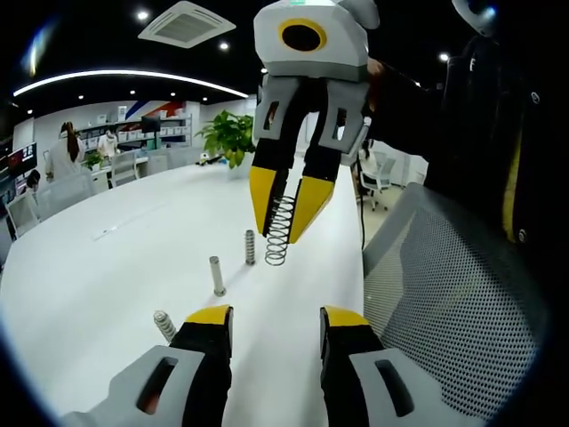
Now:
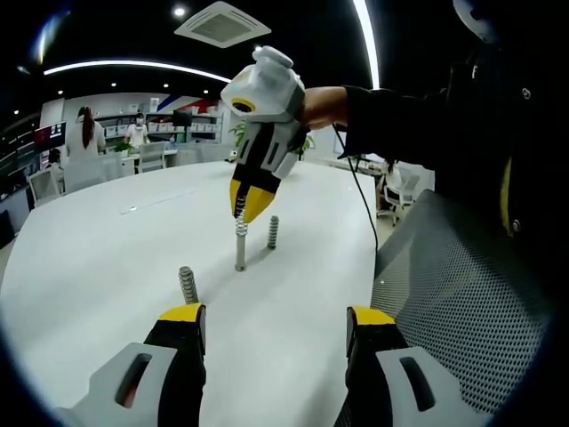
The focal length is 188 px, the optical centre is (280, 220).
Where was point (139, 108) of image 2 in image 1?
[107, 119]
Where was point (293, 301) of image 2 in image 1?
[281, 324]
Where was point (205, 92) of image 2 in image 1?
[172, 94]
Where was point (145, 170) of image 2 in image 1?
[118, 183]
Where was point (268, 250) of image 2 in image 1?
[248, 267]
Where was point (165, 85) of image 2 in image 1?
[132, 92]
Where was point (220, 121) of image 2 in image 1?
[189, 122]
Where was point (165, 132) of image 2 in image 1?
[135, 140]
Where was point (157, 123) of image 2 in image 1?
[127, 131]
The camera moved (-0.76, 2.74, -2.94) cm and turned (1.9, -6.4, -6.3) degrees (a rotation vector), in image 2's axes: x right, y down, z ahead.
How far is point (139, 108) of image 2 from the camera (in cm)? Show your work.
Match in image 1: (107, 119)
Lens distortion: too large to triangulate
Estimated depth ≈ 343.4 cm
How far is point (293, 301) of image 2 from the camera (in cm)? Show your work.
Match in image 1: (281, 324)
Lens distortion: too large to triangulate
Estimated depth ≈ 22.0 cm
